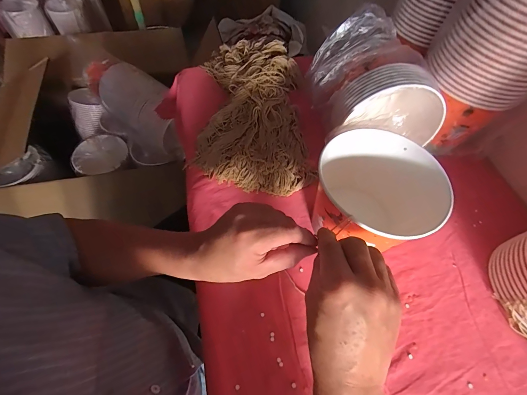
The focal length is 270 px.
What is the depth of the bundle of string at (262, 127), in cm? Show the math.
Endpoints: (261, 38), (260, 192)
True size ≈ 30.5 cm
Apparent size = √((261 - 260)² + (192 - 38)²) = 154 px
Distance = focal length · true size / apparent size = 270 · 30.5 / 154 = 53.5 cm
